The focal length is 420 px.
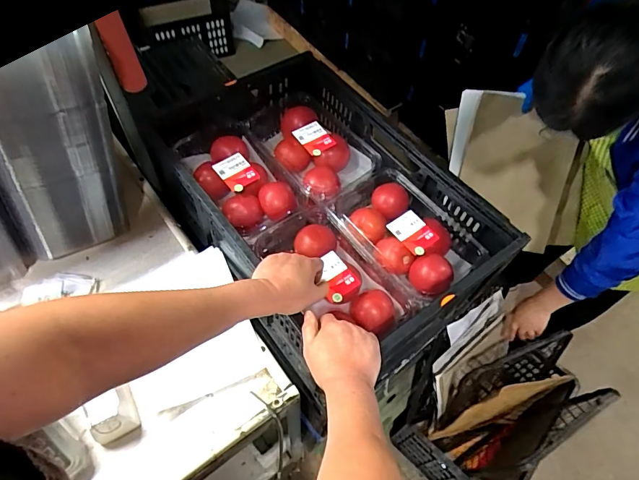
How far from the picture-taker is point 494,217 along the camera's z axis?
0.708 m

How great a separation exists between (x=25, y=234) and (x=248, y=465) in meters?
0.821

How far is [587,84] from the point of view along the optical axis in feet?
1.872

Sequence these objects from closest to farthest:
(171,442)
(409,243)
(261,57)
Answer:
(171,442), (409,243), (261,57)

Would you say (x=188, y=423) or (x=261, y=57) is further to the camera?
(x=261, y=57)

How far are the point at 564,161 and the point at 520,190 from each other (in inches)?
5.26

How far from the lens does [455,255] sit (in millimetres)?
788

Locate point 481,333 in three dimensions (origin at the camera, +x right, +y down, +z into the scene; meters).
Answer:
(0.450, 0.259, 1.149)

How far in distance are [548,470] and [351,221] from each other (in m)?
1.145

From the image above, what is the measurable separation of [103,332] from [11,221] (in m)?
0.458

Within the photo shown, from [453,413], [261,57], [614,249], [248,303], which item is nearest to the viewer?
[248,303]

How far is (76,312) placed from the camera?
0.373 metres

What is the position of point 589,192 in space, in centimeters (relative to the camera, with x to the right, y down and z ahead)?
(74.9, -13.1, 115.0)

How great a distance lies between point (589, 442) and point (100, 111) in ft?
5.449

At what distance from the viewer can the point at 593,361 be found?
4.808 ft

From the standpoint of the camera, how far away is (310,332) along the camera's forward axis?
0.535m

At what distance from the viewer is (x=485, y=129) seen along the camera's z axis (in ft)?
3.953

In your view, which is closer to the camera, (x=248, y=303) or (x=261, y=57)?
(x=248, y=303)

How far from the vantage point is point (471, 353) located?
3.696ft

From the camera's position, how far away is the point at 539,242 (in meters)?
1.242

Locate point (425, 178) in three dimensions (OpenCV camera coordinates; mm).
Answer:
(201, -117, 784)

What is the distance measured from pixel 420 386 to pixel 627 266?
0.582 m

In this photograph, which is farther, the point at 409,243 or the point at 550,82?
the point at 409,243
